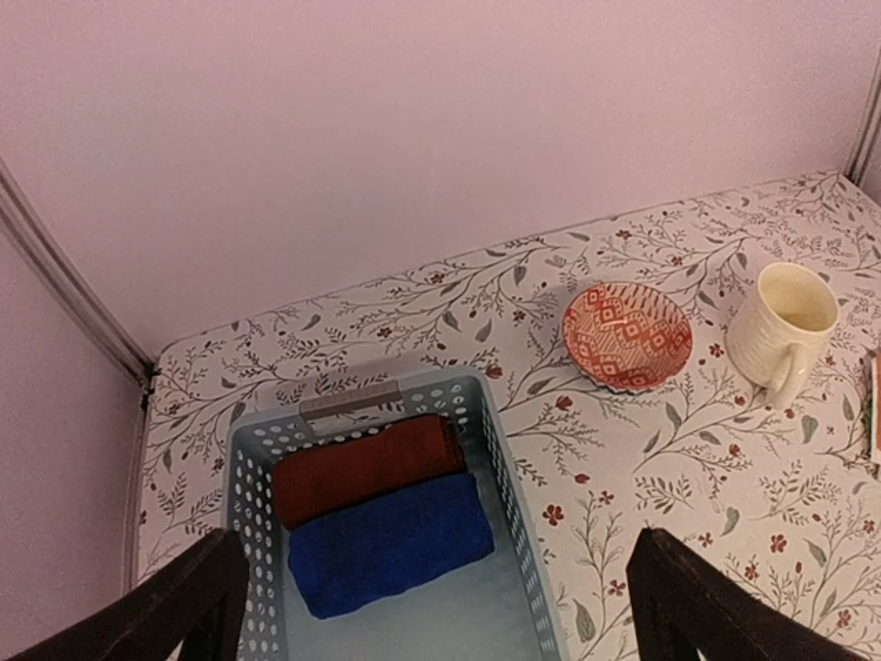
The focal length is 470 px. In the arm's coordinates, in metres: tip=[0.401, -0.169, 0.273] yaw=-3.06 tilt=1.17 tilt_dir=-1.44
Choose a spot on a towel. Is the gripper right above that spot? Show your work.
Towel: at (355, 557)
Where the gripper would land: (484, 634)
Error right in the image ≈ -0.082 m
Error up in the image ≈ 0.050 m
Image right, in the arm's axes = (cos(yaw), sin(yaw)) = (cos(-3.06), sin(-3.06)) = (-0.997, -0.082)
Image up, in the arm's axes = (-sin(yaw), cos(yaw)) = (0.082, -0.997)
Move = error right · image right + error up · image up = -0.082 · (-0.997, -0.082) + 0.050 · (0.082, -0.997) = (0.086, -0.043) m
New position = tip + move = (0.401, -0.169) + (0.086, -0.043) = (0.487, -0.212) m
Distance to move = √(0.086² + (-0.043)²) = 0.096 m
Lined up (within 0.02 m)? 0.096 ≥ 0.02, so no
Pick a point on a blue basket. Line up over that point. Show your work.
Blue basket: at (485, 612)
Where the gripper would land: (484, 634)
Error right in the image ≈ 0.000 m
Error up in the image ≈ 0.018 m
Image right, in the arm's axes = (cos(yaw), sin(yaw)) = (cos(-3.06), sin(-3.06)) = (-0.997, -0.082)
Image up, in the arm's axes = (-sin(yaw), cos(yaw)) = (0.082, -0.997)
Move = error right · image right + error up · image up = 0.000 · (-0.997, -0.082) + 0.018 · (0.082, -0.997) = (0.001, -0.018) m
New position = tip + move = (0.401, -0.169) + (0.001, -0.018) = (0.402, -0.187) m
Distance to move = √(0.001² + (-0.018)²) = 0.018 m
Lined up before moving (within 0.02 m)? 0.018 < 0.02, so yes
